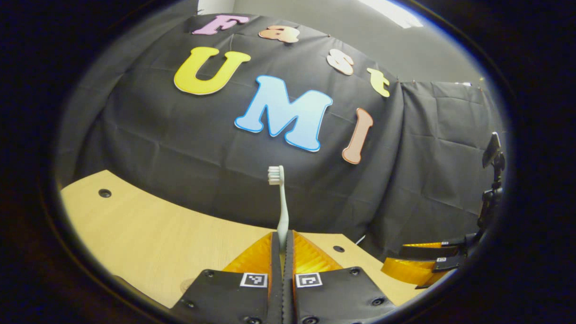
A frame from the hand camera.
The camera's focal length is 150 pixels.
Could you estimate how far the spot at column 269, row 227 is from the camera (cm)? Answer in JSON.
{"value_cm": 69.5}
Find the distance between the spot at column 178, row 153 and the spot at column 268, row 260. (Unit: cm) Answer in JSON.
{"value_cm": 68.8}
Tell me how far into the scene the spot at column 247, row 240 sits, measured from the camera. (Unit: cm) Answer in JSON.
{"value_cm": 44.8}
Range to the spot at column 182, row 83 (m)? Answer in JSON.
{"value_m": 0.512}
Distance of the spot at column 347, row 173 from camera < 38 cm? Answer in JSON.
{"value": false}
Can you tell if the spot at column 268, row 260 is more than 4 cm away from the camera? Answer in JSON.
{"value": true}
